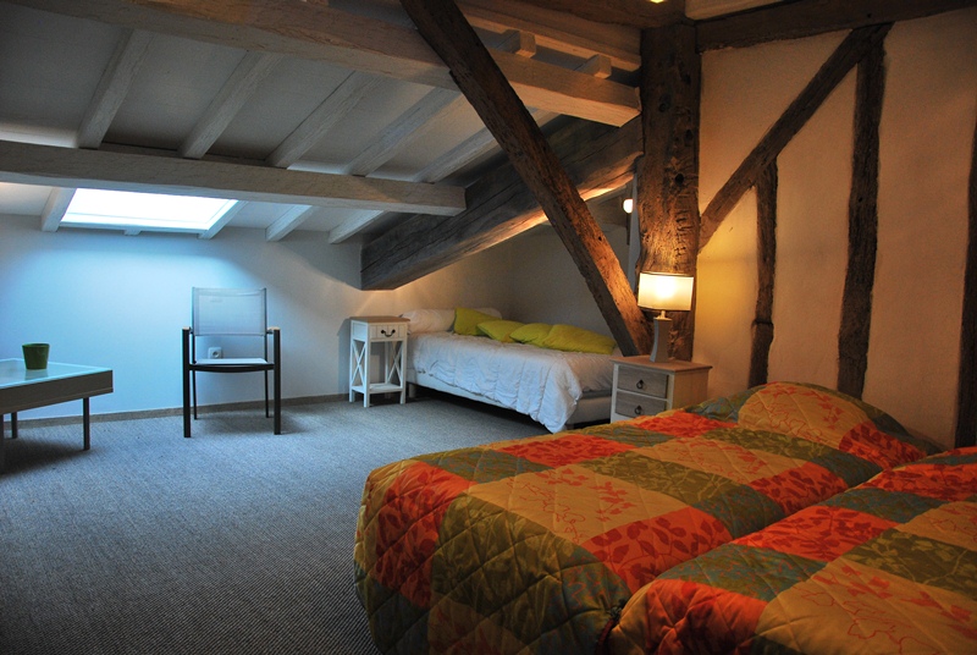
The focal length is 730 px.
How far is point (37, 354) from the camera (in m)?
3.880
